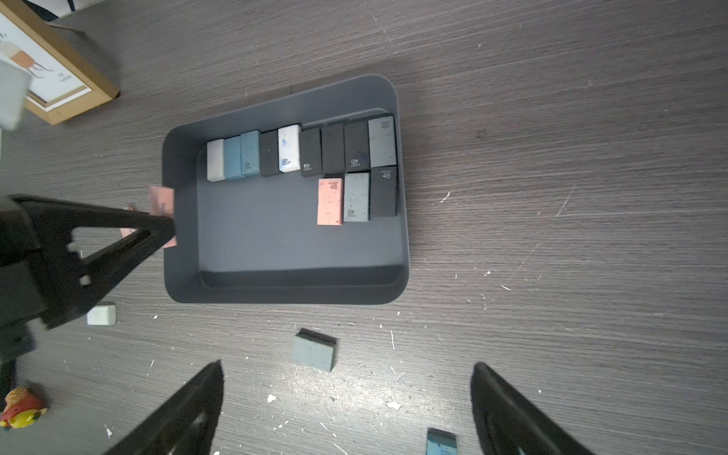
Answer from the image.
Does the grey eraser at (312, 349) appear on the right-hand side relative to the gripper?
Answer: No
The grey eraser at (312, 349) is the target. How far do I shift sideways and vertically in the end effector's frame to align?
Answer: Left by 0.043 meters, down by 0.135 meters
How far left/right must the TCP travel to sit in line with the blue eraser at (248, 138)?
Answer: Left by 0.122 meters
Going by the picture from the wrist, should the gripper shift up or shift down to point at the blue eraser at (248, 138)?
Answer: Up
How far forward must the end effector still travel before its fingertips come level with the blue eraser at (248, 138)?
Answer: 0.244 meters
